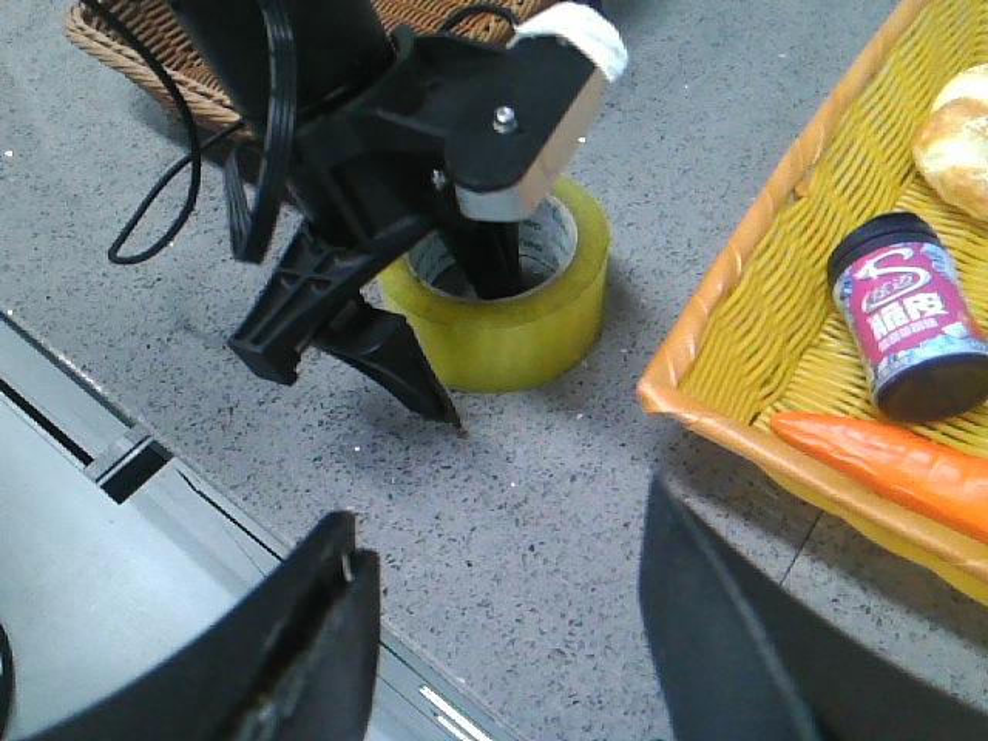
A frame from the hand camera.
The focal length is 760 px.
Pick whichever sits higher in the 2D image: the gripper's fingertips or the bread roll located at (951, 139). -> the bread roll located at (951, 139)
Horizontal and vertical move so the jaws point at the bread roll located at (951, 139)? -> right 22.2 cm, then up 3.7 cm
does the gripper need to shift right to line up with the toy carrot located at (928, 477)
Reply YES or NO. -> YES
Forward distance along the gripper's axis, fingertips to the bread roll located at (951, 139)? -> 29.3 cm
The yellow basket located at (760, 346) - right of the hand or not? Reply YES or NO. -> YES
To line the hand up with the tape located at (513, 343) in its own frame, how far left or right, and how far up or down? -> right 0.6 cm, then down 4.2 cm
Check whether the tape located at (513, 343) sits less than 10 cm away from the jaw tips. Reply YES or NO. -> NO
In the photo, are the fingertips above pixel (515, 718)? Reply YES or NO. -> YES
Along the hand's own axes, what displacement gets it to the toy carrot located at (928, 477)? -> right 15.5 cm, then down 6.9 cm, then forward 14.8 cm
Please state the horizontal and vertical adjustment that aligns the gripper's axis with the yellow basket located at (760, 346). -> right 11.0 cm, then down 3.9 cm
